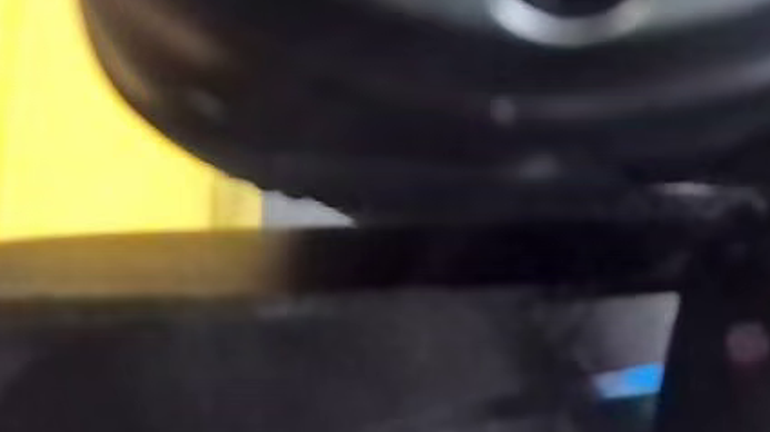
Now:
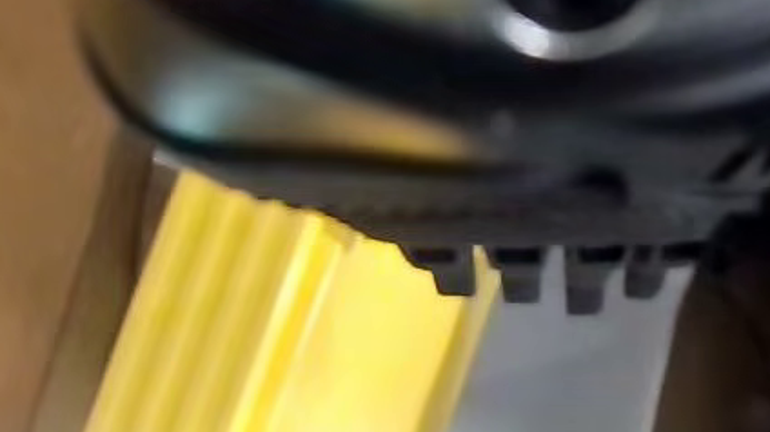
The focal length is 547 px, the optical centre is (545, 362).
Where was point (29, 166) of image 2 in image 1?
out of view
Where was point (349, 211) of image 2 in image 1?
on the gripper
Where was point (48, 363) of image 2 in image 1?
out of view
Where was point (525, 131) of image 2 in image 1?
on the gripper
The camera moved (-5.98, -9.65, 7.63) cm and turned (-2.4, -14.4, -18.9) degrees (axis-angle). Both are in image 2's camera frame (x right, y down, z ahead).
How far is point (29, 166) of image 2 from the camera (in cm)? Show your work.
In image 1: out of view, so can't triangulate
Depth by eye ≈ 34.3 cm
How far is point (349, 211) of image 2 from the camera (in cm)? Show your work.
In image 1: it moves with the camera, so can't triangulate
Depth by eye ≈ 6.5 cm
